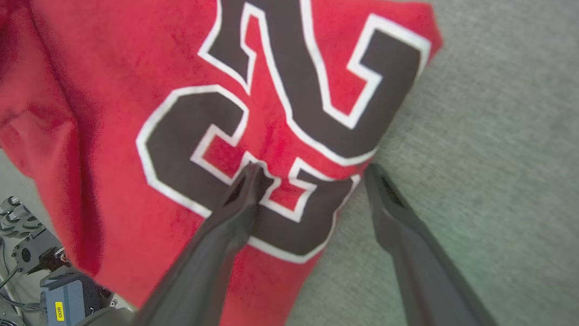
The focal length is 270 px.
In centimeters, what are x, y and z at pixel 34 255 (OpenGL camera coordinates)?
(-44.1, -16.0, -46.8)

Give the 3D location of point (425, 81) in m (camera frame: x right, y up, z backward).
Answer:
(0.049, 0.030, -0.091)

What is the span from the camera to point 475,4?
0.085 meters

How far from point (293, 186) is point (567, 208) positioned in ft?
0.313

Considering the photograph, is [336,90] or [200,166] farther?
[200,166]

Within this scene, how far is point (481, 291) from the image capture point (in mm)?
91

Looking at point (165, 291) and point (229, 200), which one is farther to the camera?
point (229, 200)

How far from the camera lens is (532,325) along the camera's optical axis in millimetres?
86

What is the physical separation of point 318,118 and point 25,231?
638 mm

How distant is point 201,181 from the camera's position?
0.109 meters

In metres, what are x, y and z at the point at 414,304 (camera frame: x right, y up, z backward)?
(0.031, -0.035, -0.063)

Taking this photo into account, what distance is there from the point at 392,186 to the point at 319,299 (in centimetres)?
6.0

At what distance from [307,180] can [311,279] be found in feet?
0.156

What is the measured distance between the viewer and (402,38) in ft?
0.226

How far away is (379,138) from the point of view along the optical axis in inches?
3.33

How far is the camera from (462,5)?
86 millimetres

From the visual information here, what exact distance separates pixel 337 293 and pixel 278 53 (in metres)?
0.096

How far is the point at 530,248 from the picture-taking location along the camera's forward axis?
0.277 ft

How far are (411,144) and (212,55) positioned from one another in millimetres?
86

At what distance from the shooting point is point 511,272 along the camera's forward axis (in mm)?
87
